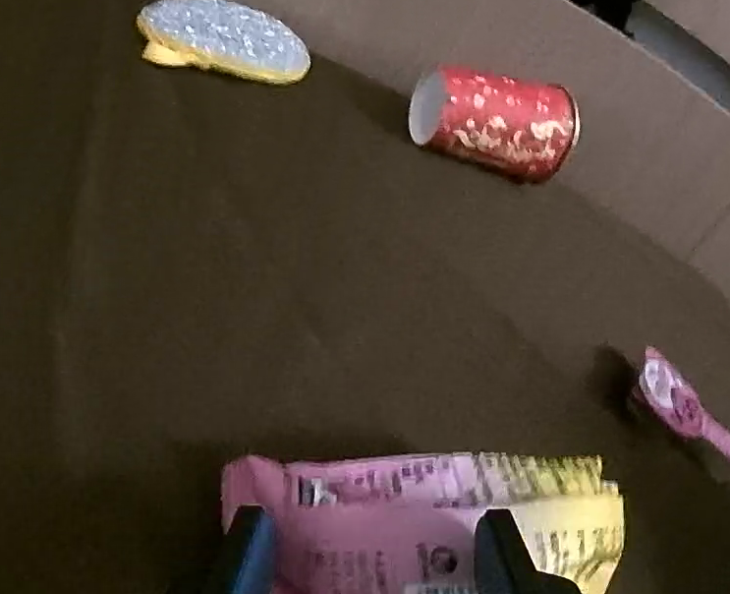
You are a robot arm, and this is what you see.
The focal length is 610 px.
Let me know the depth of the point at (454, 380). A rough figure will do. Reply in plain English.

Approximately 0.22 m.

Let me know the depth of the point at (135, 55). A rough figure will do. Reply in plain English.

Approximately 0.29 m.

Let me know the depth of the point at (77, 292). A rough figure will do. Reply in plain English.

Approximately 0.17 m.

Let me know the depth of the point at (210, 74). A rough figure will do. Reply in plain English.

Approximately 0.31 m.

